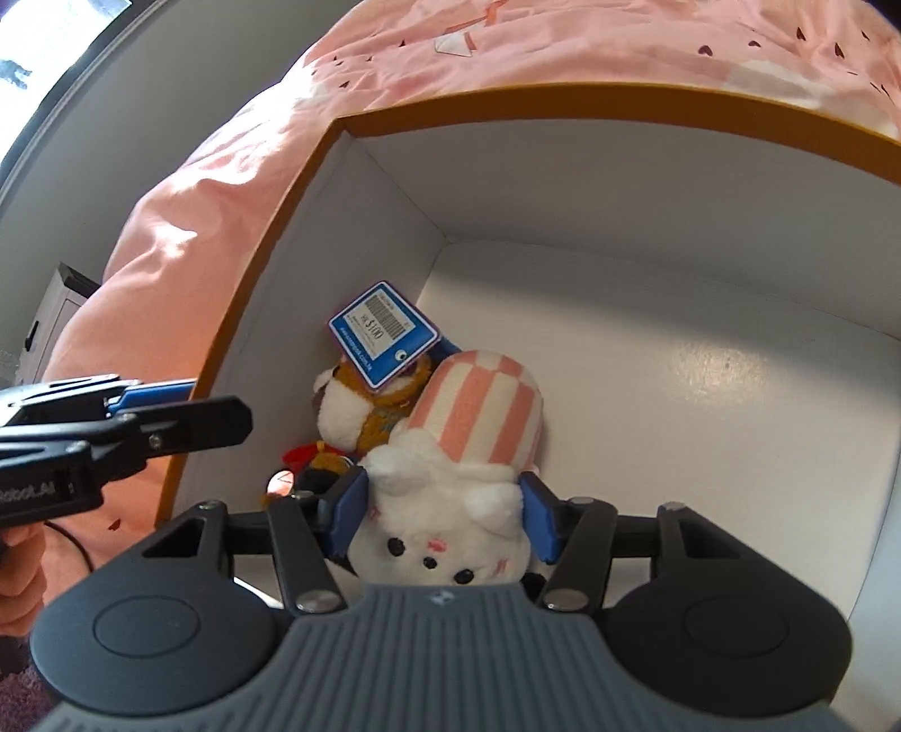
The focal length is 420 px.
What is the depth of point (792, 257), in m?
0.12
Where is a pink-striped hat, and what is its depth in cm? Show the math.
Pixel: (480, 405)
Edge pixels: (422, 394), (540, 422)
Size in pixels = sqrt((540 - 422)^2 + (422 - 394)^2) = 121 px
Actual size: about 4.8 cm
Distance = focal length * actual size / size in pixels = 420 * 4.8 / 121 = 16.7 cm
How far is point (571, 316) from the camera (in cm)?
20.9
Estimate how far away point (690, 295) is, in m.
0.18
